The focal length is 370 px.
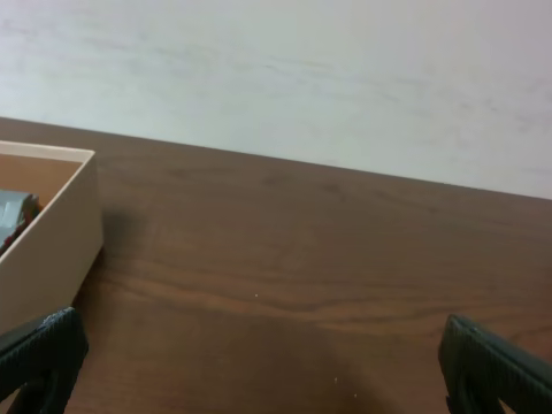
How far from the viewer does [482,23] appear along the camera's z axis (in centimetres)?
51.0

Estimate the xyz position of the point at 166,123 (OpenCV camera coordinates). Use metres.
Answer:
(-0.175, -0.133, 0.584)

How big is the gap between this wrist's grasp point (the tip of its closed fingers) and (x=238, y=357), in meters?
0.204

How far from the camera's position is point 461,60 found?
0.533 m

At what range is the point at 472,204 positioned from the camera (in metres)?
0.578

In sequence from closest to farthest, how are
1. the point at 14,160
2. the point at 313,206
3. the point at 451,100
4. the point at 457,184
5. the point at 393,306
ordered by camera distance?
the point at 14,160 → the point at 393,306 → the point at 313,206 → the point at 451,100 → the point at 457,184

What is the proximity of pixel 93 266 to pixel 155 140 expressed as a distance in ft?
1.005

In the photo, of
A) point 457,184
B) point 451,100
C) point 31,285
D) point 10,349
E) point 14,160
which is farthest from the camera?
point 457,184

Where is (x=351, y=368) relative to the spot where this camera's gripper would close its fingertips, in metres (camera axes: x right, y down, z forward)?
(0.063, 0.090, 0.195)

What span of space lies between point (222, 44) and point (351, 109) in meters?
0.212

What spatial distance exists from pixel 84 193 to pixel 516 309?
0.421 m

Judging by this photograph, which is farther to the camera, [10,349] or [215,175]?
[215,175]

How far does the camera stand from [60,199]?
253mm

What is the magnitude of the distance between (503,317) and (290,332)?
215 millimetres

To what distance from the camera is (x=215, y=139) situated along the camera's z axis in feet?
1.953

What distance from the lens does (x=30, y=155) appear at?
0.995 feet

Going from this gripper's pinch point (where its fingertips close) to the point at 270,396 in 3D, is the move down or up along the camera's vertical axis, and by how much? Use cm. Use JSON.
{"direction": "down", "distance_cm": 9.7}

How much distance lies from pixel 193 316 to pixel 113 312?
0.213 ft

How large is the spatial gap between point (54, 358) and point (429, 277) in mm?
389

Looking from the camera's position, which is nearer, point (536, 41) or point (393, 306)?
point (393, 306)

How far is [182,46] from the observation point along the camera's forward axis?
524mm

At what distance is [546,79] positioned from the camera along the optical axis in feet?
1.791

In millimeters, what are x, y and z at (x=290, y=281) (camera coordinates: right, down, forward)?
(13, 72, 364)

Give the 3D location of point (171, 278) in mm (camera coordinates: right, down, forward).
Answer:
(-96, 66, 339)

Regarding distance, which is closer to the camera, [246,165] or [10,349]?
[10,349]

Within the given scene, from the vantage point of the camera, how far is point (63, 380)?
0.281ft

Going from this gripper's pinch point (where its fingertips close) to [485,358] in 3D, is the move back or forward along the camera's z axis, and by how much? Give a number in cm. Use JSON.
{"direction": "back", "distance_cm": 1.7}
